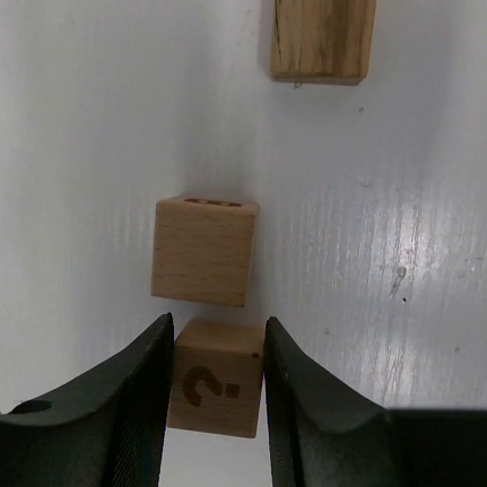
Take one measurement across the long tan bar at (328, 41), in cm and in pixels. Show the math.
Real size ≈ 2.9 cm
Endpoints: (272, 39), (371, 43)
Size in pixels = sqrt((371 - 272)^2 + (43 - 39)^2) = 99 px
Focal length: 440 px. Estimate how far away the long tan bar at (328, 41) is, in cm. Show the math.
Distance from the camera = focal length * real size / size in pixels = 440 * 2.9 / 99 = 12.9 cm
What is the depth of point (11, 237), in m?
0.17
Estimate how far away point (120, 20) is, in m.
0.15
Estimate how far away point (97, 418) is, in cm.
7.0
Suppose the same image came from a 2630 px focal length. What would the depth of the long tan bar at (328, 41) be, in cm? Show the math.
Distance from the camera = focal length * real size / size in pixels = 2630 * 2.9 / 99 = 77.0 cm
